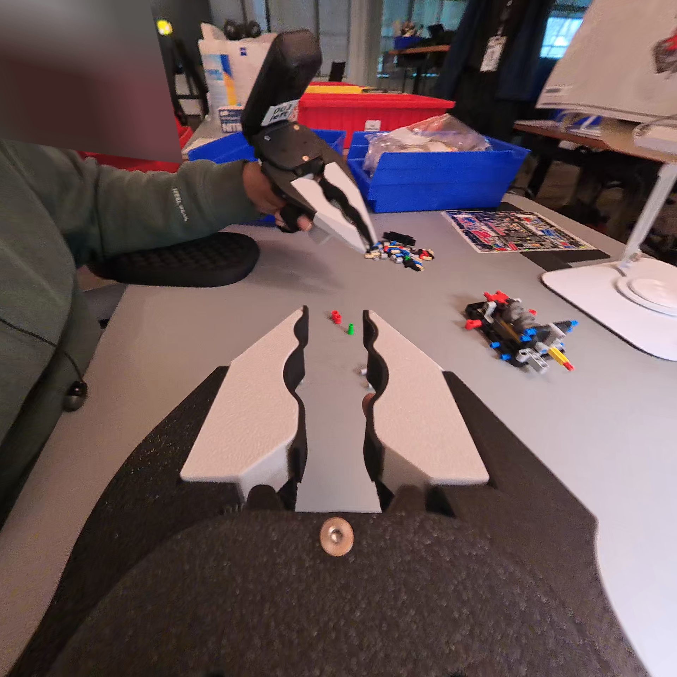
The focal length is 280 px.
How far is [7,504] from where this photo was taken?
0.600 ft

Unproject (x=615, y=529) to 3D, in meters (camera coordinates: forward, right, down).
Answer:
(0.175, 0.171, 0.118)

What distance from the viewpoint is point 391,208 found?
546 millimetres

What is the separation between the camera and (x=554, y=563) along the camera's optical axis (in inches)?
1.96

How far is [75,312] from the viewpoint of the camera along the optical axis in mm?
280

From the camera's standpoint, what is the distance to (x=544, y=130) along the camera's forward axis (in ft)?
5.321

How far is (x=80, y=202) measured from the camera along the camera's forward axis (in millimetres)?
319

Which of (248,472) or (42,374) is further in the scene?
(42,374)

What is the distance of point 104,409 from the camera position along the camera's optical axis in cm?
22.8

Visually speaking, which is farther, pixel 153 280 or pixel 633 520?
pixel 153 280

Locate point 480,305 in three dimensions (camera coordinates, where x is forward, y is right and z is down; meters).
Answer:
(0.326, 0.162, -0.038)

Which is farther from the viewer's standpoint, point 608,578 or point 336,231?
point 336,231

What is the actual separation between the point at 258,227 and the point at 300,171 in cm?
21.9

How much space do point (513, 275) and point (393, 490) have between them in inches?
16.14

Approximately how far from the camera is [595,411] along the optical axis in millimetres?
237

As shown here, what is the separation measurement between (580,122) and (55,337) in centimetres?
256.4

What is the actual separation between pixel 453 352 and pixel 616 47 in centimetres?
39.4
